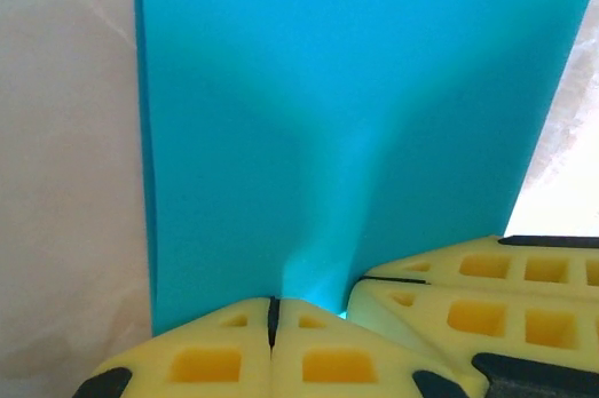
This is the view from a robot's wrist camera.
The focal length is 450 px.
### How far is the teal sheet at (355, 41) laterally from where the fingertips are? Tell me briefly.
Something like 1.3 cm right.

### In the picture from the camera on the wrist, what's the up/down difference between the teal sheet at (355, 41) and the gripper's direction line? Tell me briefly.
5.7 cm up relative to the gripper axis.

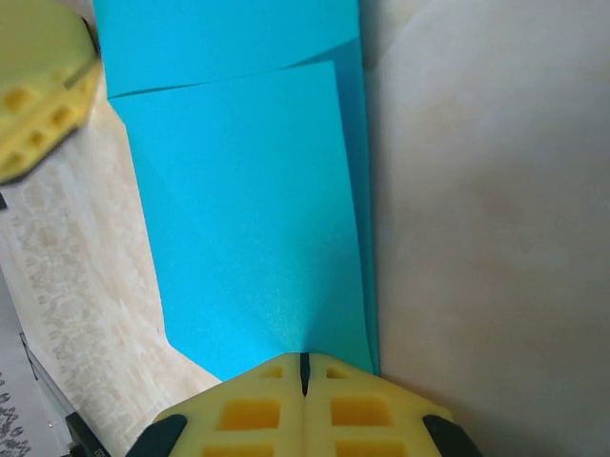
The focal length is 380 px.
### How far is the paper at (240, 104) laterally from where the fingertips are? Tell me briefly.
Something like 1.4 cm left.

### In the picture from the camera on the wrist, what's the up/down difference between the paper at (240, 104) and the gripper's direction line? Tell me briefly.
6.2 cm up relative to the gripper axis.

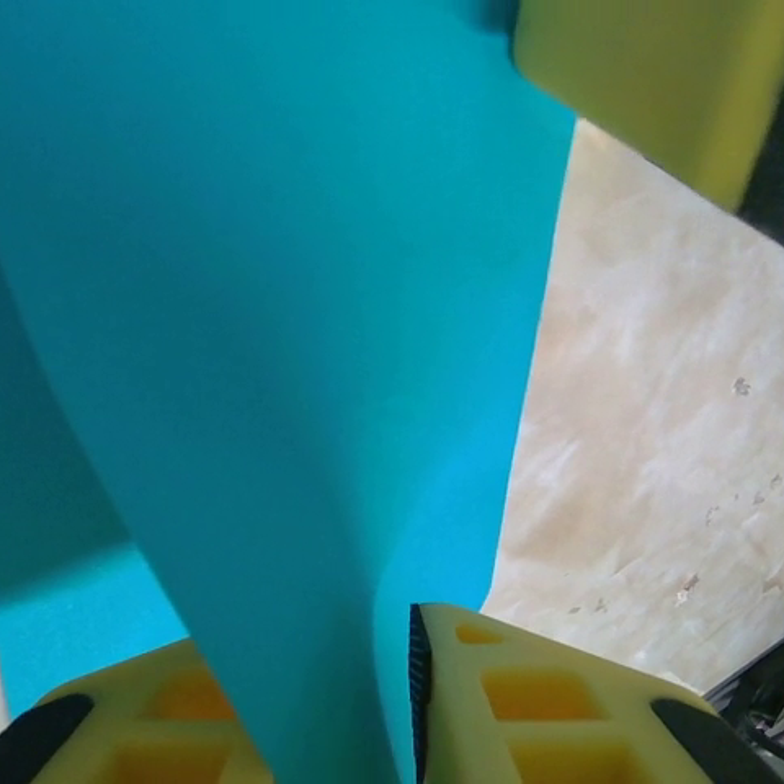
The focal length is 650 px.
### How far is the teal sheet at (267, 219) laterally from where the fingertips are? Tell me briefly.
Something like 1.4 cm left.

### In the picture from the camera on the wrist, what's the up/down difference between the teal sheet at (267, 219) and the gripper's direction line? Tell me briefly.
5.6 cm up relative to the gripper axis.

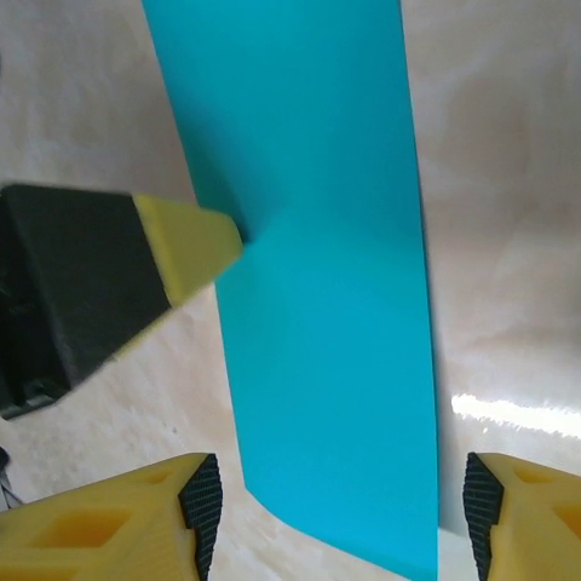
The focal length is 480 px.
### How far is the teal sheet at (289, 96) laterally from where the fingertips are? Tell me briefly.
Something like 1.6 cm left.

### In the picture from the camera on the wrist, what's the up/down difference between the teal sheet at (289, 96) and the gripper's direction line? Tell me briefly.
6.4 cm up relative to the gripper axis.

